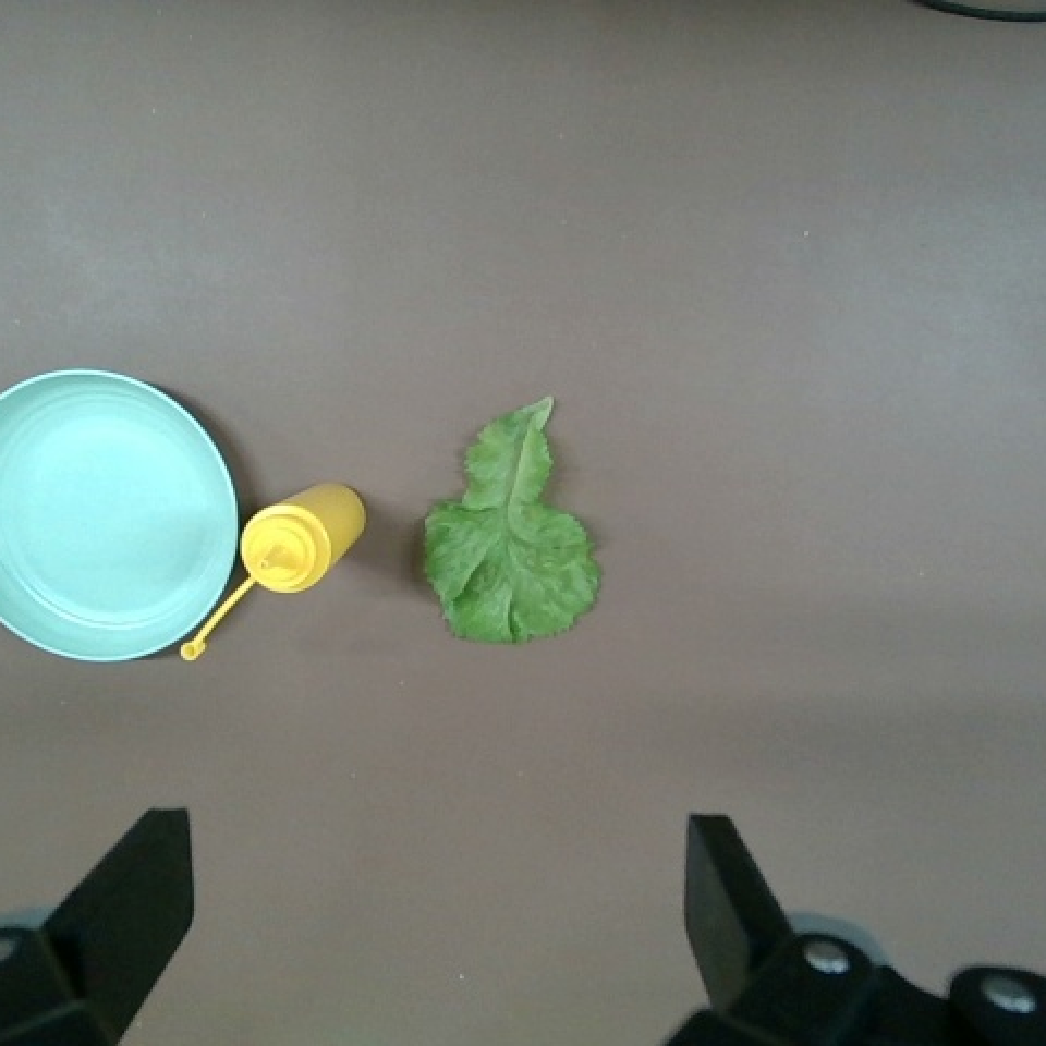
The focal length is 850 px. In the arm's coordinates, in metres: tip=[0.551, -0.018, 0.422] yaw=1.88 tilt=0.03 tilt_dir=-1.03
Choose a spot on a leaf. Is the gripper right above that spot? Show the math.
Leaf: at (508, 561)
Where the gripper would land: (497, 540)
Gap right in the picture ≈ 0.008 m
Gap up in the picture ≈ -0.014 m
Picture right, in the arm's axes = (cos(yaw), sin(yaw)) = (cos(1.88), sin(1.88)) = (-0.304, 0.953)
Picture up, in the arm's axes = (-sin(yaw), cos(yaw)) = (-0.953, -0.304)
Move = gap right · picture right + gap up · picture up = 0.008 · (-0.304, 0.953) + (-0.014) · (-0.953, -0.304) = (0.011, 0.012) m
Target = tip + move = (0.551, -0.018) + (0.011, 0.012) = (0.562, -0.006) m
Length of the move = √(0.011² + 0.012²) = 0.016 m
Lined up (within 0.02 m)? 0.016 < 0.02, so yes
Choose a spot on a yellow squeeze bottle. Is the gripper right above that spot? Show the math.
Yellow squeeze bottle: at (301, 534)
Where the gripper would land: (497, 540)
Gap right in the picture ≈ -0.097 m
Gap up in the picture ≈ 0.023 m
Picture right, in the arm's axes = (cos(yaw), sin(yaw)) = (cos(1.88), sin(1.88)) = (-0.304, 0.953)
Picture up, in the arm's axes = (-sin(yaw), cos(yaw)) = (-0.953, -0.304)
Move = gap right · picture right + gap up · picture up = -0.097 · (-0.304, 0.953) + 0.023 · (-0.953, -0.304) = (0.008, -0.099) m
Target = tip + move = (0.551, -0.018) + (0.008, -0.099) = (0.559, -0.117) m
Length of the move = √(0.008² + (-0.099)²) = 0.099 m
Lined up (within 0.02 m)? 0.099 ≥ 0.02, so no
